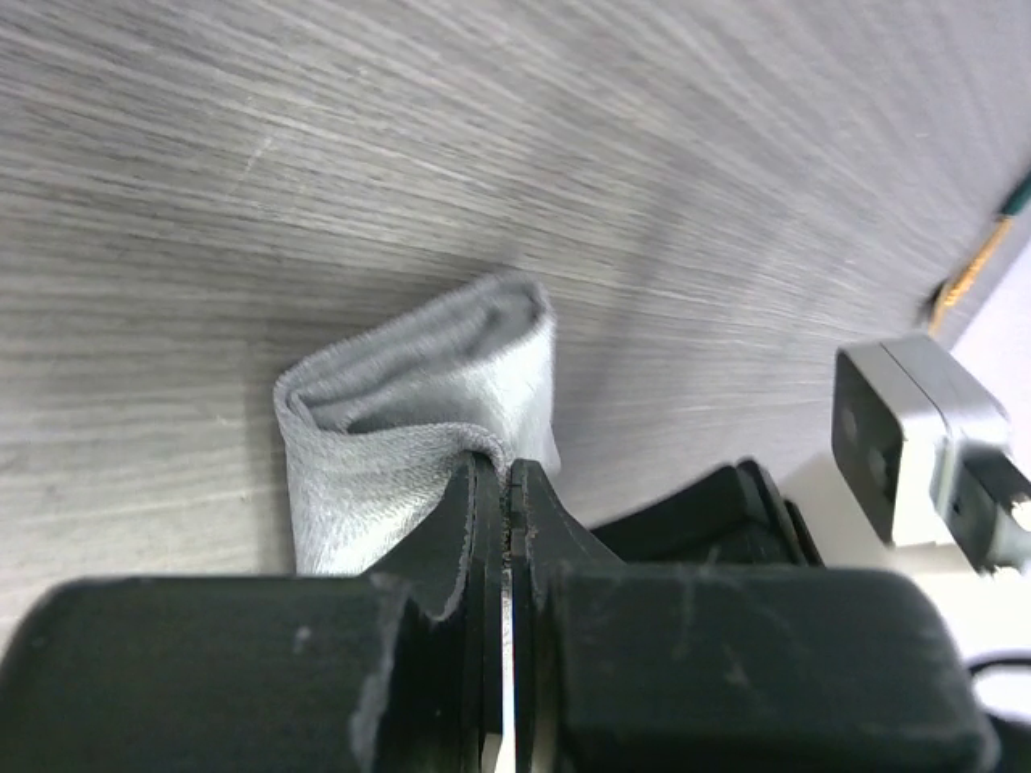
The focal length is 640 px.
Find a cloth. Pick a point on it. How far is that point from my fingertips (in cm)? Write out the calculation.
Where the fingertips would meet: at (502, 467), depth ≈ 14.9 cm
Cloth: at (380, 411), depth ≈ 15.0 cm
Ahead = object depth − fingertip depth = 15.0 − 14.9 = 0.1 cm
Right of the fingertips ≈ -2.9 cm
Down from the fingertips ≈ -1.3 cm
Total distance = √(ahead² + right² + down²) = √(0.1² + (-2.9)² + (-1.3)²) = 3.2 cm
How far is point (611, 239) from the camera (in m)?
0.190
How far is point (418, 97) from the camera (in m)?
0.126
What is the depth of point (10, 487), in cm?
11.6
